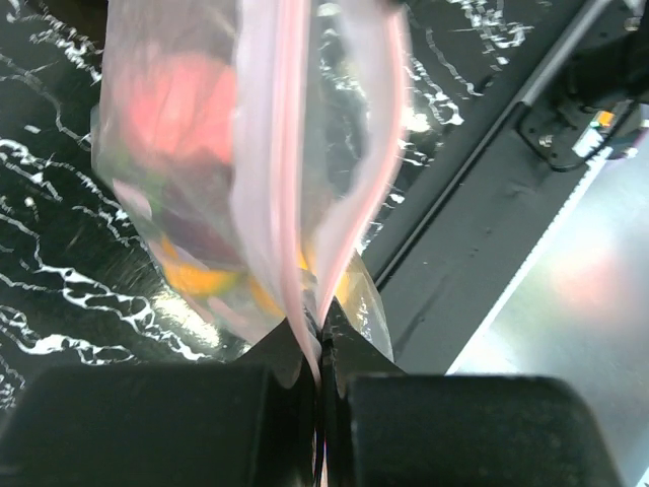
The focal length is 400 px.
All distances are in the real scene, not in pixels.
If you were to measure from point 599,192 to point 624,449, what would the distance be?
1.111ft

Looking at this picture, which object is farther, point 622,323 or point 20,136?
point 622,323

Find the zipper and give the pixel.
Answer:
[289, 152]

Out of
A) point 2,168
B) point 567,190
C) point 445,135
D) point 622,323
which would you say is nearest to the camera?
point 2,168

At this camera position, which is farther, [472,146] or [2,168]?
[472,146]

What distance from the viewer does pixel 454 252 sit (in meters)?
0.423

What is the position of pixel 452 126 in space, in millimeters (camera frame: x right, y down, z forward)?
(133, -127, 412)

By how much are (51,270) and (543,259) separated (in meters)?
0.499

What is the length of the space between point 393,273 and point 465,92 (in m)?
0.204

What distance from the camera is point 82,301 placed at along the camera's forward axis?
1.114ft

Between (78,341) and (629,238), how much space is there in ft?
2.019

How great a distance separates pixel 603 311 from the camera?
484 millimetres

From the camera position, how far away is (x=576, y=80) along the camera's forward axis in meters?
0.423

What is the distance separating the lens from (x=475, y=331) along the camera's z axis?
43.7cm

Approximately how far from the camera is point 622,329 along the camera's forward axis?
494 mm

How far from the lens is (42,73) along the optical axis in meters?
0.317

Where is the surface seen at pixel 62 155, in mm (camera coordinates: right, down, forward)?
(-220, -76, 326)

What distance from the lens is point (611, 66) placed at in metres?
0.382
